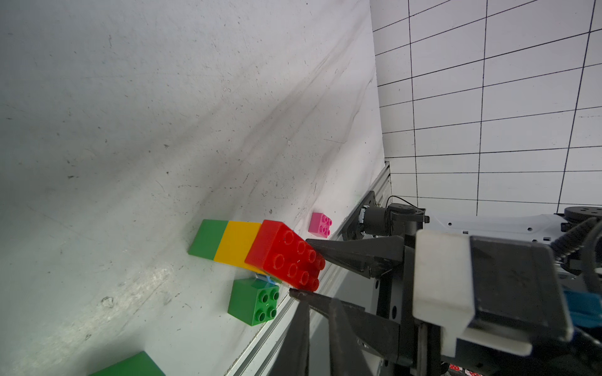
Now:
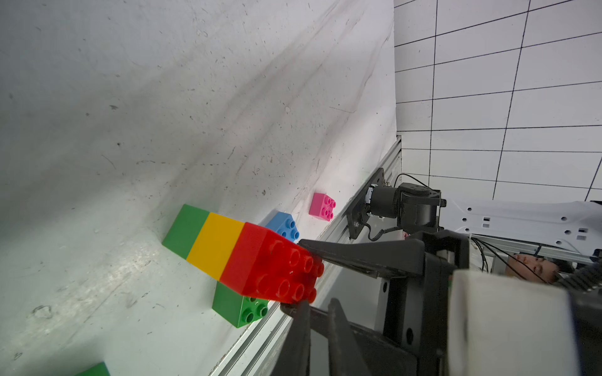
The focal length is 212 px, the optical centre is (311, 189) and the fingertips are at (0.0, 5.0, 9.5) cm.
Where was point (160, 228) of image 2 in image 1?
[191, 239]
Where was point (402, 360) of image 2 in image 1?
[386, 325]
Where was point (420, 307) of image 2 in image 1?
[402, 288]
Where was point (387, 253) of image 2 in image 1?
[375, 248]
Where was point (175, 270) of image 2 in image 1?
[200, 275]
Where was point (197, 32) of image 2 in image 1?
[223, 89]
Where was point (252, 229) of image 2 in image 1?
[269, 224]
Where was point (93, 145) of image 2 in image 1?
[151, 174]
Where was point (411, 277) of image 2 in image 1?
[395, 267]
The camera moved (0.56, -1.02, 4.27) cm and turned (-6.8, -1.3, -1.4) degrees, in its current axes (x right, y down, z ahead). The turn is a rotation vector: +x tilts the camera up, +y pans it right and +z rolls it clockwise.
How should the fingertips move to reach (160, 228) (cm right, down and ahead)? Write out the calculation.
In image 1: (191, 239)
Lens distortion: small
With the camera's turn undone = (191, 239) rotated by (6.8, 1.3, 1.4) degrees = (199, 210)
Shift in x = 199 - 160 = 39 px
Pixels from centre = 199 - 311 = -112 px
Depth = (focal length * move right - pixels from centre * move ahead) / shift = (212 * 0.56 - (-112) * 4.27) / 39 = (118.72 - (-478.24)) / 39 = 596.96 / 39 = 15.3 cm
Right of the camera: about -11.0 cm
Down from the camera: about 2.7 cm
Offset = (right, down, depth) - fingertips = (-11.0, 2.7, 15.3) - (0.0, 5.0, 9.5) = (-11.0, -2.3, 5.8) cm
Between the fingers? no
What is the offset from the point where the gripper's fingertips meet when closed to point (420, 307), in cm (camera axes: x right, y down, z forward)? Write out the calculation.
In image 1: (402, 288)
Lens distortion: small
With the camera's turn undone = (402, 288) rotated by (6.8, 1.3, 1.4) degrees = (401, 262)
Shift in y = 262 - 307 = -45 px
Pixels from centre = 262 - 189 = 73 px
Depth = (focal length * move down - pixels from centre * move ahead) / shift = (212 * (-1.02) - 73 * 4.27) / (-45) = (-216.24 - 311.71) / (-45) = -527.95 / (-45) = 11.7 cm
Right of the camera: about 6.0 cm
Down from the camera: about 6.1 cm
Offset = (right, down, depth) - fingertips = (6.0, 6.1, 11.7) - (0.0, 5.0, 9.5) = (6.0, 1.1, 2.2) cm
Between the fingers? no
